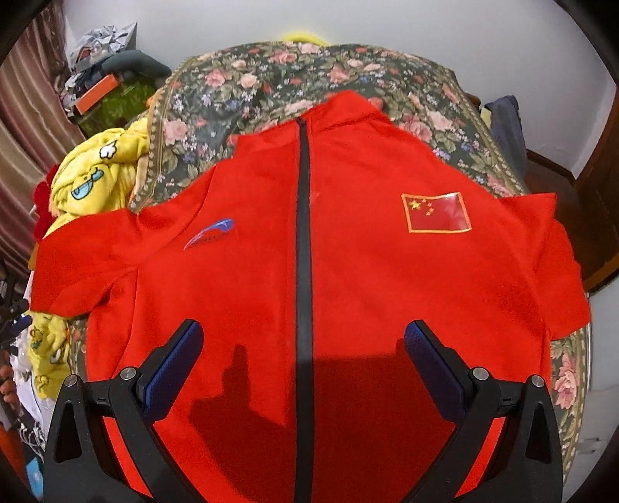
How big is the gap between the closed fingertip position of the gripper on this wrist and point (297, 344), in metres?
0.025

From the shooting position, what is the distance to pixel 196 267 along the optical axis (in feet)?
0.652

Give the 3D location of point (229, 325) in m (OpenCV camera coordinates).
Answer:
(-0.052, 0.050, 0.158)

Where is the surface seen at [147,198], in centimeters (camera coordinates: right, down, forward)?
(-29.7, -11.0, 37.5)

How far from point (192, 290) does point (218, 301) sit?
33mm

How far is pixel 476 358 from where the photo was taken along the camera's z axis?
4.49 inches

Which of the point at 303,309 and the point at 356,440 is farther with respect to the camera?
the point at 303,309

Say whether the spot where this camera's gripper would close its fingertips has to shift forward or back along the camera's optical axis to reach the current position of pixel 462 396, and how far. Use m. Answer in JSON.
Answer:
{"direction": "back", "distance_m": 0.072}

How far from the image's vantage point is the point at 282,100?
1.291 feet

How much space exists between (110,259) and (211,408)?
0.269m

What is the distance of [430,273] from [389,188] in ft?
0.276

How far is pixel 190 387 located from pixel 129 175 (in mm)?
444

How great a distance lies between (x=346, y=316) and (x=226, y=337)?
83 mm

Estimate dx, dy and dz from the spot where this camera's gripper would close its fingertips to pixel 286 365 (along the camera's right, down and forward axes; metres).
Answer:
(-0.011, 0.032, 0.008)

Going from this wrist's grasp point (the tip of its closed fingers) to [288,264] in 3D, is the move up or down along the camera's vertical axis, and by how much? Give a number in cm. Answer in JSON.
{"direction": "up", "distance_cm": 3.0}

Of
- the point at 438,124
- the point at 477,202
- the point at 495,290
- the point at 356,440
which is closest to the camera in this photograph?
the point at 356,440

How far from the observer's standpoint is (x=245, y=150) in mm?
318

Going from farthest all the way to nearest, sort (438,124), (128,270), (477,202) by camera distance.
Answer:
(438,124), (128,270), (477,202)

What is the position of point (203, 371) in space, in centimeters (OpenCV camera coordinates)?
(-6.9, 8.0, 14.0)

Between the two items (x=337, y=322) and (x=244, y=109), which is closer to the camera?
(x=337, y=322)

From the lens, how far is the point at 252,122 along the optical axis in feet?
1.286

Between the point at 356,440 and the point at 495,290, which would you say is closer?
the point at 356,440

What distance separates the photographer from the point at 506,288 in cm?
13.1

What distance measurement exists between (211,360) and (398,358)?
0.123 metres

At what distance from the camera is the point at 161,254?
24.2 centimetres

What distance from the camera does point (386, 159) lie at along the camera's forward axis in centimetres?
21.3

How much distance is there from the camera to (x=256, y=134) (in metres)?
0.327
